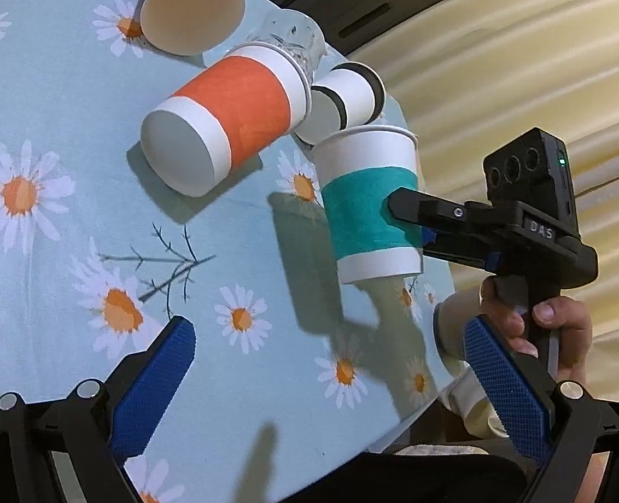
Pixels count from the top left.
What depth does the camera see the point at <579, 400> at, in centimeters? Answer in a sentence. Seen from the camera, the point at <579, 400> lies at a depth of 5.6 cm.
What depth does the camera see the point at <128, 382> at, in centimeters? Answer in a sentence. Seen from the camera, the point at <128, 382> lies at a depth of 7.5 cm.
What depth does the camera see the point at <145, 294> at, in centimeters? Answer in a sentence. Seen from the camera, the point at <145, 294> lies at a depth of 15.5 cm.
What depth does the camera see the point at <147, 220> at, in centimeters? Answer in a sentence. Seen from the camera, the point at <147, 220> lies at a depth of 16.7 cm.
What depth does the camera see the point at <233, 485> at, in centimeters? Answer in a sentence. Seen from the camera, the point at <233, 485> lies at a depth of 15.1 cm.
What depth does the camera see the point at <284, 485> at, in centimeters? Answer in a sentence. Seen from the camera, the point at <284, 485> lies at a depth of 17.3 cm.
